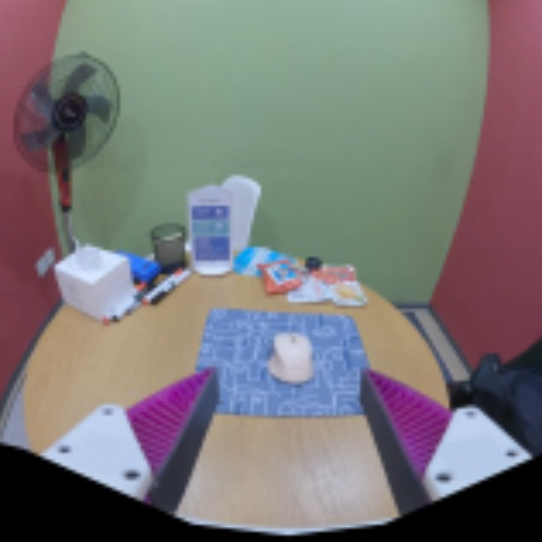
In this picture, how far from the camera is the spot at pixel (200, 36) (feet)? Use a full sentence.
The camera depth at the spot at pixel (200, 36) is 3.3 feet.
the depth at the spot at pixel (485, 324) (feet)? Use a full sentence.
The z-distance from the camera to the spot at pixel (485, 324) is 4.2 feet.
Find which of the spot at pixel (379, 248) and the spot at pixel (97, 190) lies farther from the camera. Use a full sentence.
From the camera's viewpoint, the farther of the spot at pixel (379, 248) and the spot at pixel (97, 190) is the spot at pixel (379, 248).
